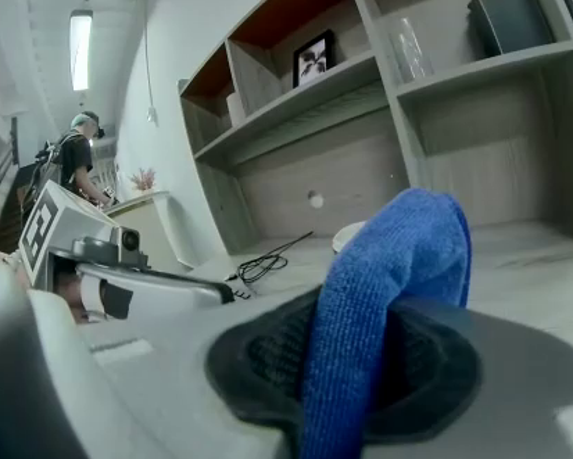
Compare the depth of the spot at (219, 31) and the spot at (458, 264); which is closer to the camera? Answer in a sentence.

Between the spot at (458, 264) and the spot at (219, 31), the nearer to the camera turns out to be the spot at (458, 264).

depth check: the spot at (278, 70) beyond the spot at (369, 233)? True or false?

true

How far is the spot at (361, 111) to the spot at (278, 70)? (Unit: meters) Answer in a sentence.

In the real scene, the spot at (361, 111) and the spot at (278, 70) are separated by 0.279 metres, point to point.

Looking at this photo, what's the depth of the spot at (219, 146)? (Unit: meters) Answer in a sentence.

The estimated depth of the spot at (219, 146) from the camera is 0.581 metres.

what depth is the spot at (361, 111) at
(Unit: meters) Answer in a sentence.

Looking through the camera, the spot at (361, 111) is about 0.354 metres away.

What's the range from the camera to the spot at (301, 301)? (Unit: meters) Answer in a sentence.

By my estimate, the spot at (301, 301) is 0.098 metres from the camera.

